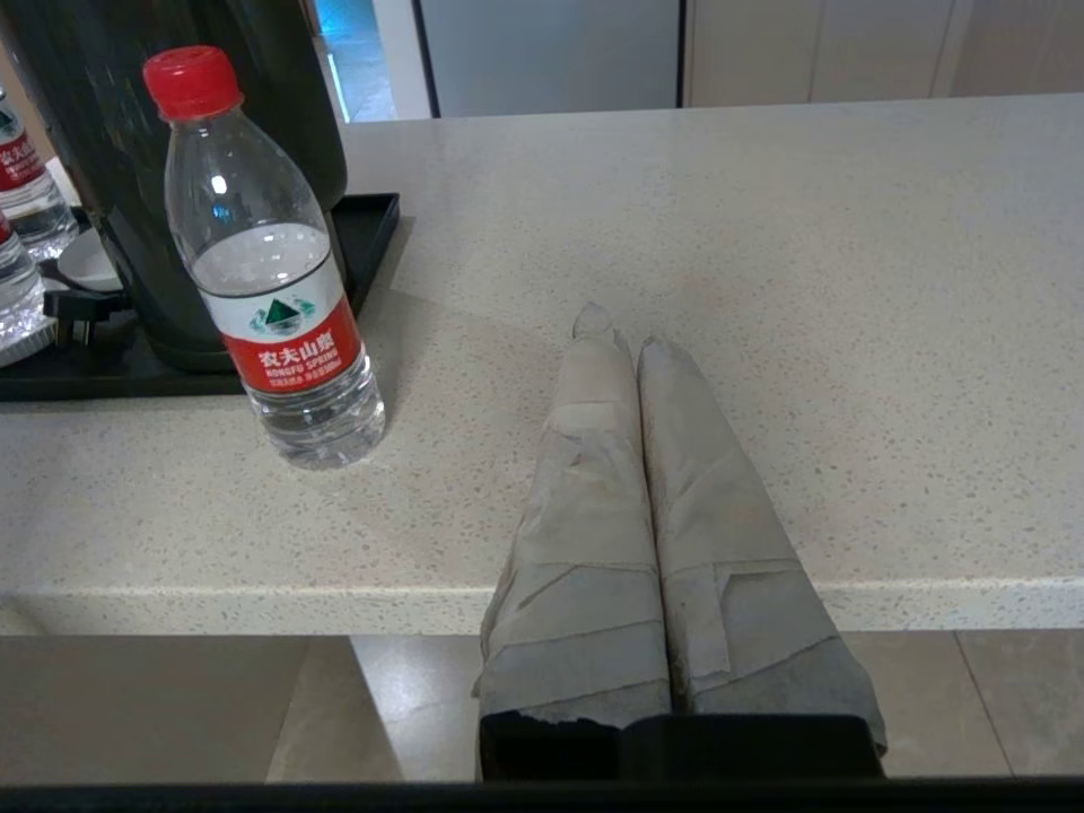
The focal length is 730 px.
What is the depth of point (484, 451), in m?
0.393
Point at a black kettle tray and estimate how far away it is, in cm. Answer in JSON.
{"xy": [68, 374], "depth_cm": 46.7}
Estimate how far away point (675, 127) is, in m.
0.710
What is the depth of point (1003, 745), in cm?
108.7
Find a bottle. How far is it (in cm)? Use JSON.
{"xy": [244, 212], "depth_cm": 29.5}
